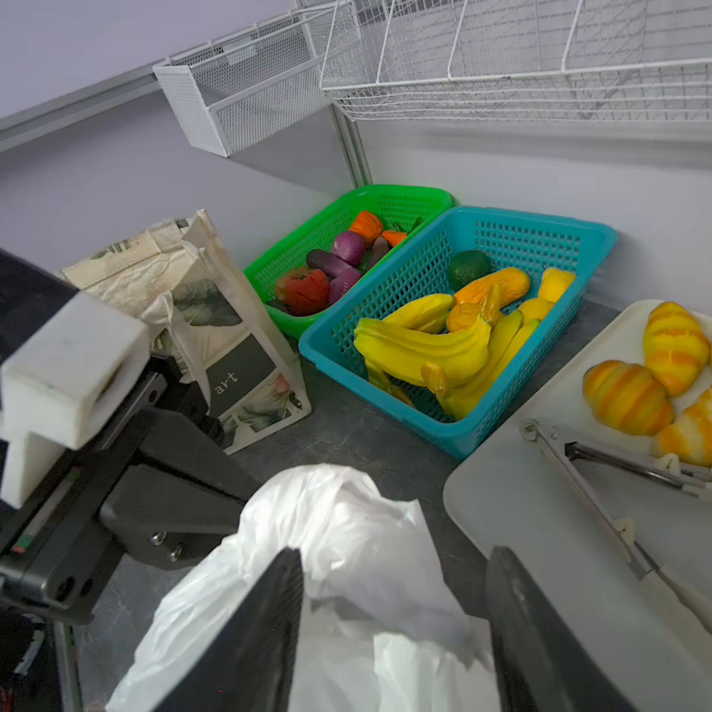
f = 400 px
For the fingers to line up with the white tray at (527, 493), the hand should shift 13.6 cm right.
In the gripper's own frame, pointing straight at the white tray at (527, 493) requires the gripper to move down.
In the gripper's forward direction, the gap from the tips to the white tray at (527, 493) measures 22.7 cm.
